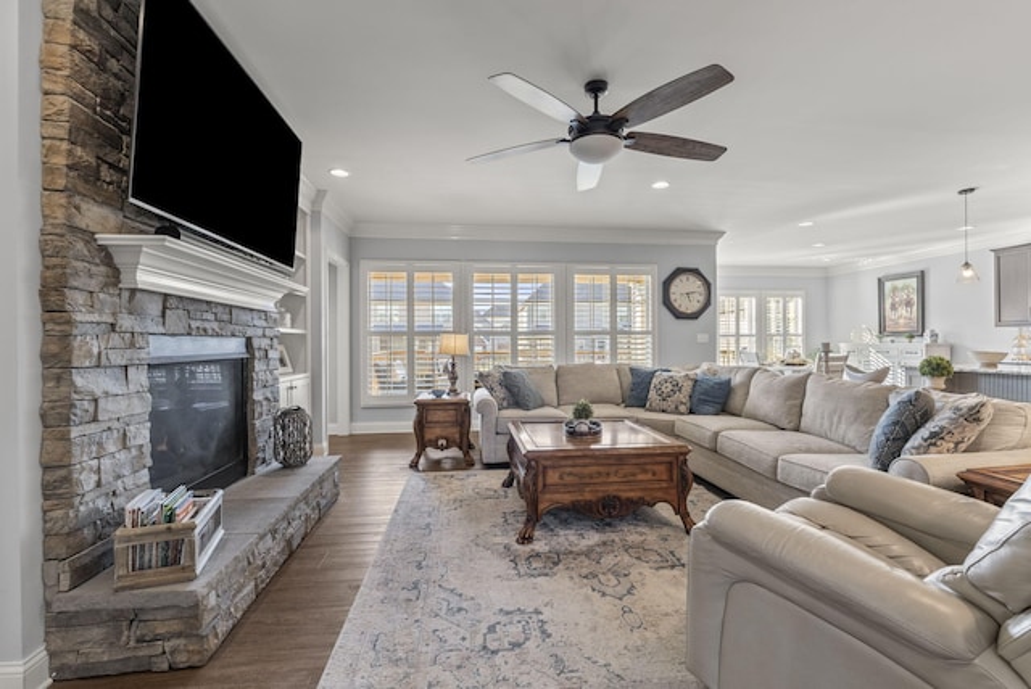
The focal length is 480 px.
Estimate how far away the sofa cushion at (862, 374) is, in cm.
367.8
